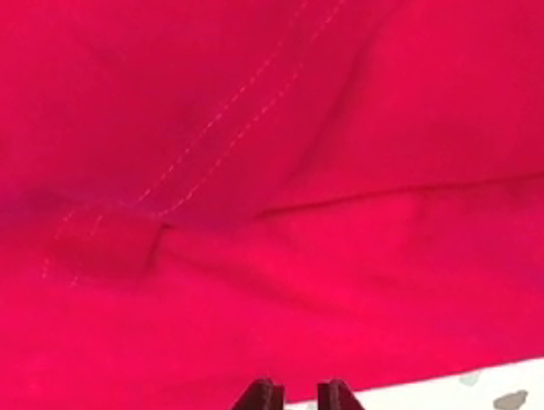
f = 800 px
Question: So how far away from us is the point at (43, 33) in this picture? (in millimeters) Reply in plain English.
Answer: The point at (43, 33) lies at roughly 151 millimeters from the camera.

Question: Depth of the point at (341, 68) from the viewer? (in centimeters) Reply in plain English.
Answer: Measured from the camera, the point at (341, 68) is 16.3 centimeters away.

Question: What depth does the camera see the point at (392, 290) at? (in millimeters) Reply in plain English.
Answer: Along the camera's viewing axis, the point at (392, 290) is 202 millimeters out.

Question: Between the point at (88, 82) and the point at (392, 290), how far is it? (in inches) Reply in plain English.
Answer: distance from the point at (392, 290) to the point at (88, 82) is roughly 3.7 inches

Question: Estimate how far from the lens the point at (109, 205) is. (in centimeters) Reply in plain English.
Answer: The camera is separated from the point at (109, 205) by 16.3 centimeters.

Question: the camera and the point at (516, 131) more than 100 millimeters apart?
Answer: Yes

